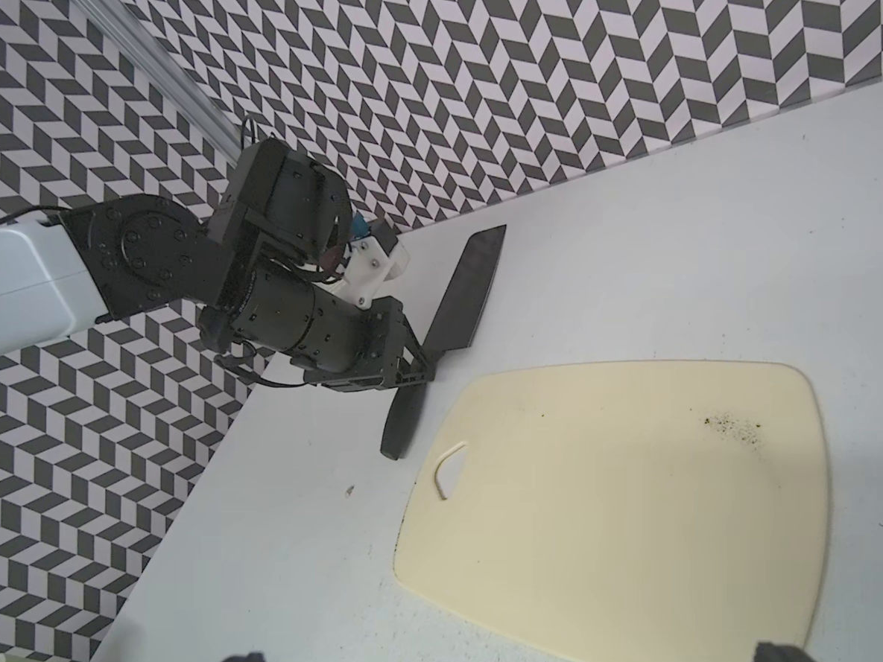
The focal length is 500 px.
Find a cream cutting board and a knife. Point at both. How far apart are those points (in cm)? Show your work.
Cream cutting board: pixel (627, 532), depth ≈ 29.9 cm
Knife: pixel (463, 302), depth ≈ 51.2 cm
Difference in the image plane ≈ 17.9 cm
Depth difference = 51.2 − 29.9 = 21.3 cm
Distance = √(difference in the image plane² + depth difference²) = √(17.9² + 21.3²) = 27.8 cm
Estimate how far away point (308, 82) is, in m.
0.620
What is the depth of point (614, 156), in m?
0.545
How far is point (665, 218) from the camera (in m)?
0.432
